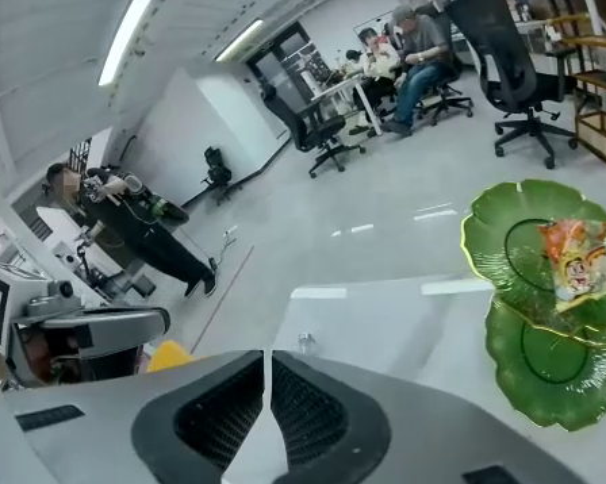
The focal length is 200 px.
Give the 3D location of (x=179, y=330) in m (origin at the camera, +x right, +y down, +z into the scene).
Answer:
(-1.010, 0.744, 1.417)

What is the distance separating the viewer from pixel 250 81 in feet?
14.360

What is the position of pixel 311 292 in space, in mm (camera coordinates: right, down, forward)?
(23, 126, 503)

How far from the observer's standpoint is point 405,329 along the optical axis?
0.333 meters

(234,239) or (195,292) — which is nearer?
(195,292)

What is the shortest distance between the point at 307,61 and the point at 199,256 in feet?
8.896

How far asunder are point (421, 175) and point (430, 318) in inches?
53.29

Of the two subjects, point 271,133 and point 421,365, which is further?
point 271,133

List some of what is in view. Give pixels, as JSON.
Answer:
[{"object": "larger dish", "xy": [541, 258]}]

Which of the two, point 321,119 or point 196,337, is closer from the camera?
point 196,337

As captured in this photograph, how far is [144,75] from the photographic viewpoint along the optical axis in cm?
224.0

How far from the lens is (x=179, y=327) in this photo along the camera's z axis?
144.4cm

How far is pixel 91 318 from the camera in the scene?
100 millimetres

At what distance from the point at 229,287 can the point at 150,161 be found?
4836 mm

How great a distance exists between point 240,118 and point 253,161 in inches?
40.78

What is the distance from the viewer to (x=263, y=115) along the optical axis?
4527 mm

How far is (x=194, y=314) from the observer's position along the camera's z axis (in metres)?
1.490

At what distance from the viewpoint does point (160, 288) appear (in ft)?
7.653
